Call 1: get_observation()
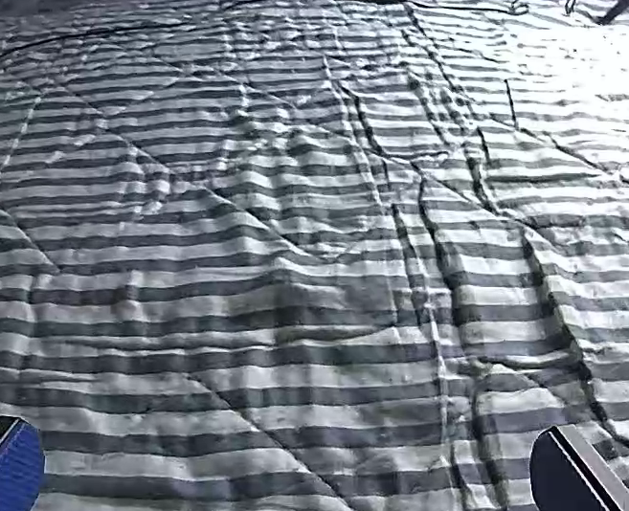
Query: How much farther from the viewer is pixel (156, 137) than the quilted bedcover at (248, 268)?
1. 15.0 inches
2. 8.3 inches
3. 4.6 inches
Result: 3
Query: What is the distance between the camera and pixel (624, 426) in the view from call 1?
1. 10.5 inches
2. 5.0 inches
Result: 1
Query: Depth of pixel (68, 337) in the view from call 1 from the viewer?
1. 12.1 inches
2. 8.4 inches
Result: 1
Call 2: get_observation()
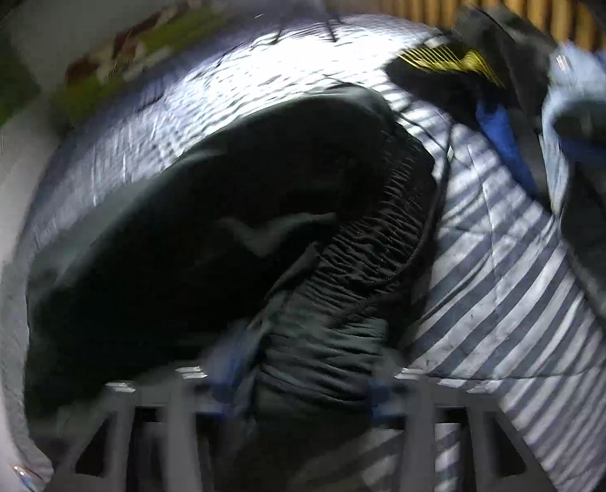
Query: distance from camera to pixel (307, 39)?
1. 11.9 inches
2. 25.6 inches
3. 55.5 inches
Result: 1
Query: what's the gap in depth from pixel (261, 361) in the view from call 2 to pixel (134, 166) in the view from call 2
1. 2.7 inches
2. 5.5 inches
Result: 2
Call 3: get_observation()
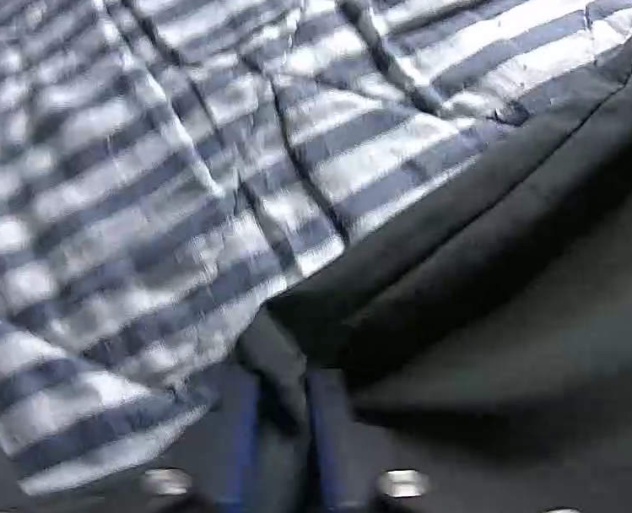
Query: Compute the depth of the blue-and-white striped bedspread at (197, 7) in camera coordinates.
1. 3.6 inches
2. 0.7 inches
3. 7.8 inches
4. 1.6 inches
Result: 3
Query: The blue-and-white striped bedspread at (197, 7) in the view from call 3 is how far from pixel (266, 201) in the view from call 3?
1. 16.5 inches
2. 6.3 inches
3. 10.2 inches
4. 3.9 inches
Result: 4
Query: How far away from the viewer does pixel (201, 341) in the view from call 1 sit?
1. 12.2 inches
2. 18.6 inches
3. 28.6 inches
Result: 1
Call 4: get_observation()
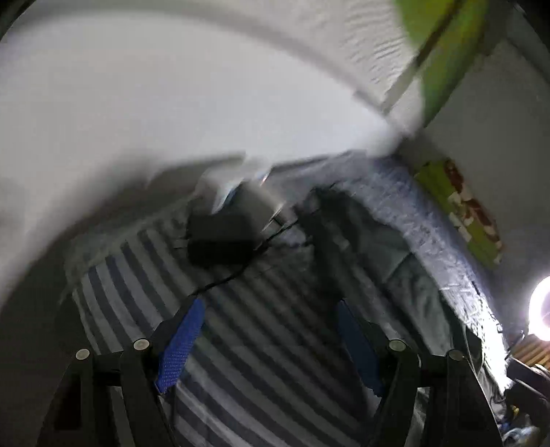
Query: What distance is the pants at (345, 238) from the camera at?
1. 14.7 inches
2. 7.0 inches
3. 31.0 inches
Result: 1
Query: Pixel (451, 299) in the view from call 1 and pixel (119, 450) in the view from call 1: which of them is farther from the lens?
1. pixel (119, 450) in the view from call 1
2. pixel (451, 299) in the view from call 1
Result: 2
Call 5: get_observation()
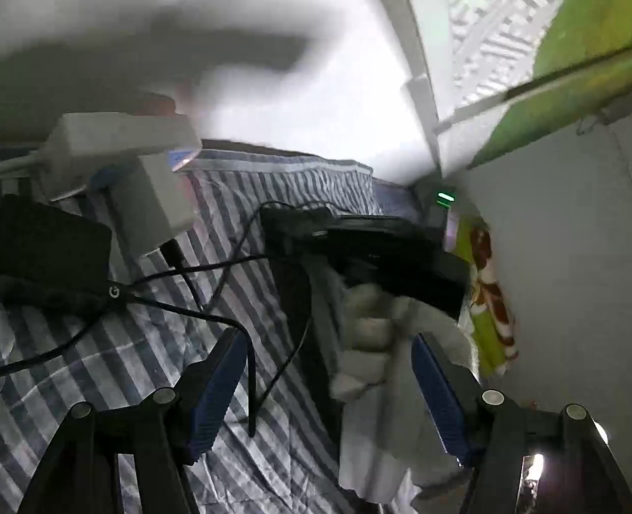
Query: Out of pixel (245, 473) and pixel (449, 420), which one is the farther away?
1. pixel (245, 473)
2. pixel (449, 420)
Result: 1
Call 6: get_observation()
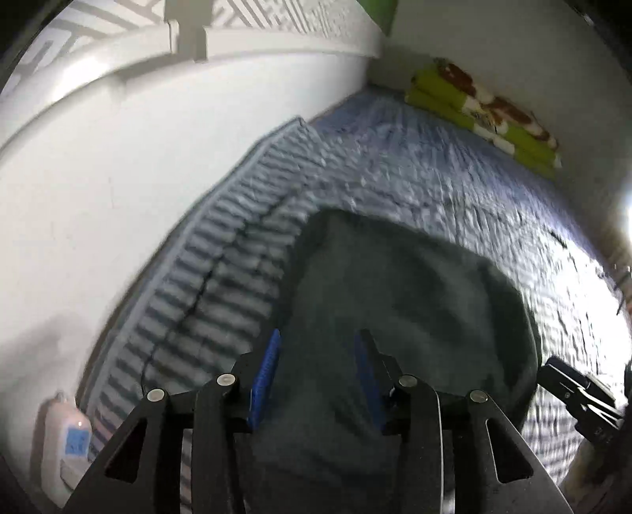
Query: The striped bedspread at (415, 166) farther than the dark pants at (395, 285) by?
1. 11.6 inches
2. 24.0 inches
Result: 1
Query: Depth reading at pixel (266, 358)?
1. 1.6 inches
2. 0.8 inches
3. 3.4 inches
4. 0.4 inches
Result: 3
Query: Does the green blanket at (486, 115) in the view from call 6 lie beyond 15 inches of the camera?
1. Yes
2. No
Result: 1
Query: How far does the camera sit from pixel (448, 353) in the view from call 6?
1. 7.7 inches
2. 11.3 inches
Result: 1
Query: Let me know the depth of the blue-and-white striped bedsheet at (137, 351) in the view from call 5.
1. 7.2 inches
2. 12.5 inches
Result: 1
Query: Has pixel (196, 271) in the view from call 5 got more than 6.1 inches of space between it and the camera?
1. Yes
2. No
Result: 1
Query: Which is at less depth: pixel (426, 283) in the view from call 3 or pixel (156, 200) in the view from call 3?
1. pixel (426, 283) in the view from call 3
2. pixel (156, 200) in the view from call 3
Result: 1
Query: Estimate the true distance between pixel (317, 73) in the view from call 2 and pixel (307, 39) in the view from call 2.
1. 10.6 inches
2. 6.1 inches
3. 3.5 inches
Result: 2
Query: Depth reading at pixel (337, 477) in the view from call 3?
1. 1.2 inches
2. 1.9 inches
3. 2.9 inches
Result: 3
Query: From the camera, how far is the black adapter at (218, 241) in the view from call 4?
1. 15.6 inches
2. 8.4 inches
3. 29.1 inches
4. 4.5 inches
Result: 2
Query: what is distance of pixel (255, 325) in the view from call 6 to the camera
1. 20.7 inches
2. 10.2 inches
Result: 2
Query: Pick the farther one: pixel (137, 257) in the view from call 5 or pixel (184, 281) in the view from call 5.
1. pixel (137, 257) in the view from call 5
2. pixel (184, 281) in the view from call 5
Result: 2
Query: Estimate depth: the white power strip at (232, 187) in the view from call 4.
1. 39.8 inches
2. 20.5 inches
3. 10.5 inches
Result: 3
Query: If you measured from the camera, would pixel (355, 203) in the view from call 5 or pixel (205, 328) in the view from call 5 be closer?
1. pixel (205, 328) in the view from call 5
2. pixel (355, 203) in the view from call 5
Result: 1
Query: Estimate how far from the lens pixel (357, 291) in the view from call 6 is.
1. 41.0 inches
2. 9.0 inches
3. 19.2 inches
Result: 2
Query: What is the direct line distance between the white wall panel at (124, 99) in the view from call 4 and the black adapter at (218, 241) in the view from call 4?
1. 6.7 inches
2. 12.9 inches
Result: 1
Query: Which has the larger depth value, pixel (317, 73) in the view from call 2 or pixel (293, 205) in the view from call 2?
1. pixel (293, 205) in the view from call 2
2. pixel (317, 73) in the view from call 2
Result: 2
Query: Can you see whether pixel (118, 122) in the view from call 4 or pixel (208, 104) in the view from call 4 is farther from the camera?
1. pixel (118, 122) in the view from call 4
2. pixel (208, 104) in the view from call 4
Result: 2
